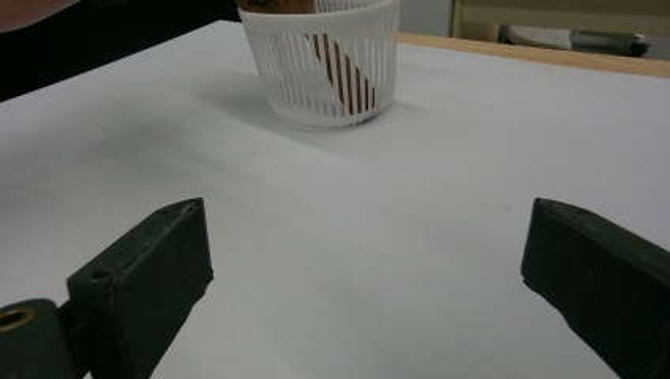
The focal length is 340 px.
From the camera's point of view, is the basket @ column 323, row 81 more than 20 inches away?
No.

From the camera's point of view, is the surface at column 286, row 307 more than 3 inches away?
Yes.

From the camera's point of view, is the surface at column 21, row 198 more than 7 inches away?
Yes.

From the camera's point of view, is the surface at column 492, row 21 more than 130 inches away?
No.

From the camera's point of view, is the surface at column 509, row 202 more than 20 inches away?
No.

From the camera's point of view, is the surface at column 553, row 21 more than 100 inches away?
No.

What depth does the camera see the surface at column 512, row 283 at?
6.7 inches.

